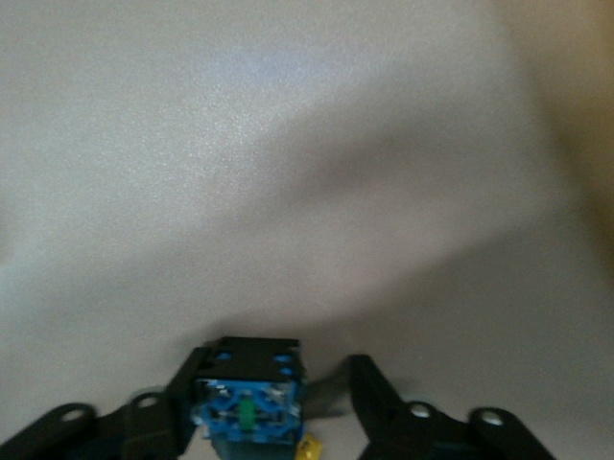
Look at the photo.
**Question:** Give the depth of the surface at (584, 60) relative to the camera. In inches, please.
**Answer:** 4.4

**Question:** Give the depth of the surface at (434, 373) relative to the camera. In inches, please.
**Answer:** 5.7

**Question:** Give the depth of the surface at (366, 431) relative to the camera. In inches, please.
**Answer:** 3.7

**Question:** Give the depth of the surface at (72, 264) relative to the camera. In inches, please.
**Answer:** 6.0

